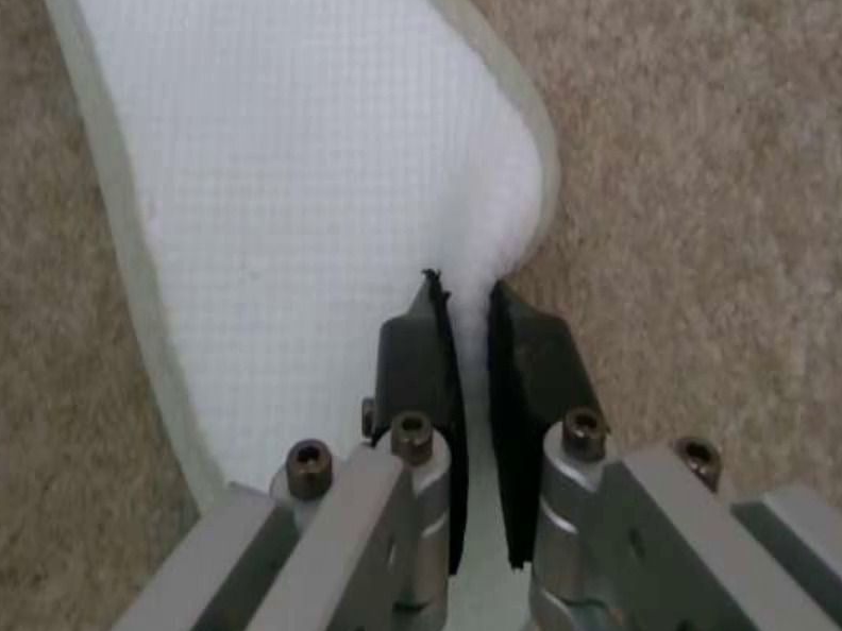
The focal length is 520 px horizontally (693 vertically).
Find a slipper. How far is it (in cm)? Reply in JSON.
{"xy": [313, 193], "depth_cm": 15.4}
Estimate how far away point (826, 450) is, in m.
0.14
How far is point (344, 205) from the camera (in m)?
0.15
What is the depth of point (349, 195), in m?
0.15
